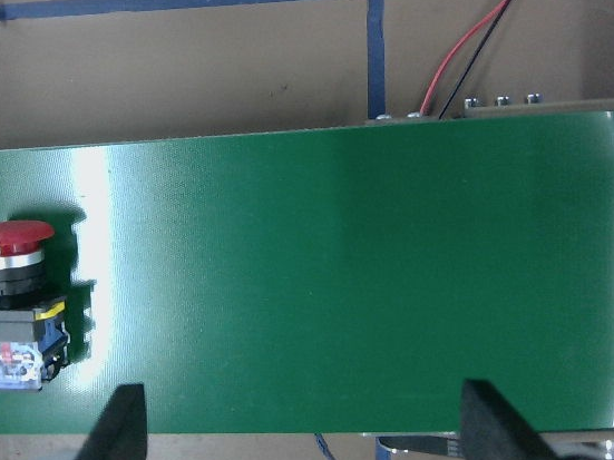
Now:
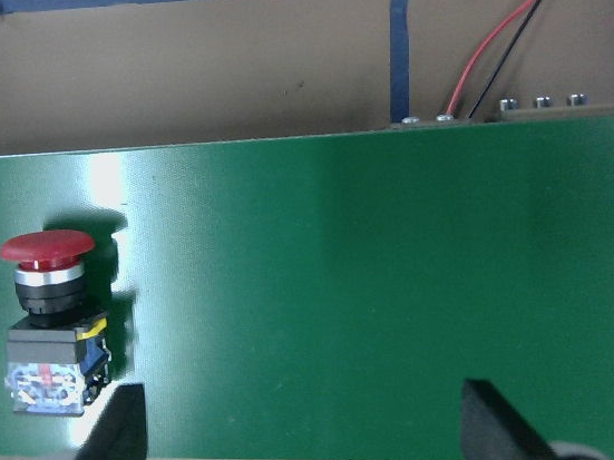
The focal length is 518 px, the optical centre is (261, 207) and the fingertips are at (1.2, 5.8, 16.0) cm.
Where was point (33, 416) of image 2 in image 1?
out of view
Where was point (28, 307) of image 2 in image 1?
out of view
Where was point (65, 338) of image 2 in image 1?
[24, 317]
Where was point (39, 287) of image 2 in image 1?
[1, 271]
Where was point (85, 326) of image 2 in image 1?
[43, 307]
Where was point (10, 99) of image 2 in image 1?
[10, 99]
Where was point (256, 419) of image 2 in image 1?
[236, 397]
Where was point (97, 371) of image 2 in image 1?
[56, 351]
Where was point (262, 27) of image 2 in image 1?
[249, 34]
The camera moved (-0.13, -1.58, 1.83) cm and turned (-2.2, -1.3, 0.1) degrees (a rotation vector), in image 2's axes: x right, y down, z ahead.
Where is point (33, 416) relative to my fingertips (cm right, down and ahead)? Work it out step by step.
Same point in image 1: out of view, so can't triangulate
Depth: about 23.2 cm
Right of the camera = (x - centre x) * depth / focal length = (33 - 261) * 23.2 / 518 = -10.2 cm
Down from the camera = (y - centre y) * depth / focal length = (416 - 207) * 23.2 / 518 = 9.4 cm
Offset = (right, down, depth) - fingertips = (-10.2, 9.4, 23.2) - (1.2, 5.8, 16.0) = (-11.4, 3.6, 7.2) cm
Between the fingers? no
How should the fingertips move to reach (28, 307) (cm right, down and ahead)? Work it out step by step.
Same point in image 1: out of view, so can't triangulate
Depth: about 22.9 cm
Right of the camera = (x - centre x) * depth / focal length = (28 - 261) * 22.9 / 518 = -10.3 cm
Down from the camera = (y - centre y) * depth / focal length = (307 - 207) * 22.9 / 518 = 4.4 cm
Offset = (right, down, depth) - fingertips = (-10.3, 4.4, 22.9) - (1.2, 5.8, 16.0) = (-11.5, -1.4, 6.9) cm
Between the fingers? no
